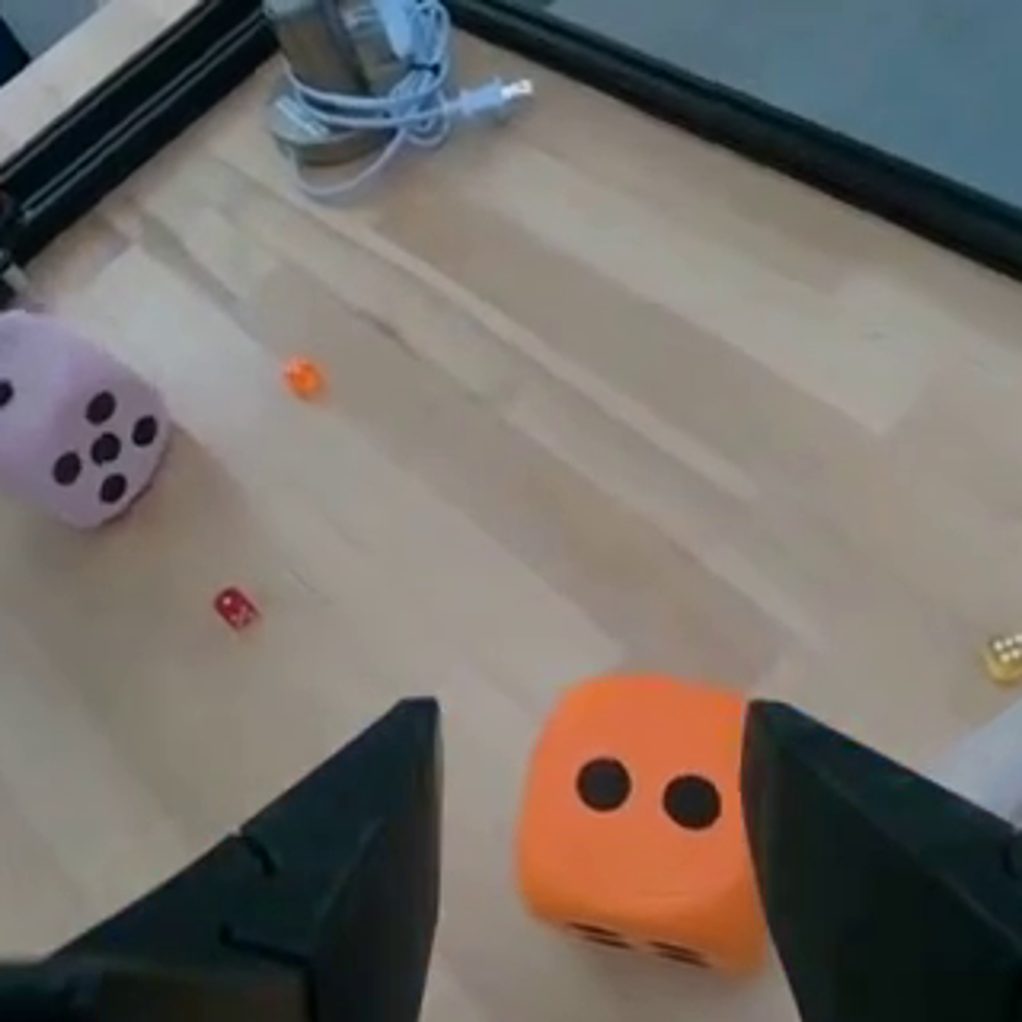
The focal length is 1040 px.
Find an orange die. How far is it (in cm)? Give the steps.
Position in the image: (643, 812)
Edge pixels: (641, 678), (641, 946)
Size in the image = 946 - 678 = 268 px
Real size ~ 8.2 cm
Distance from the camera = focal length * real size / size in the image = 1040 * 8.2 / 268 = 31.8 cm
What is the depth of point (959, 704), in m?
0.382
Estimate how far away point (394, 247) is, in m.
0.577
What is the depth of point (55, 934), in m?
0.437
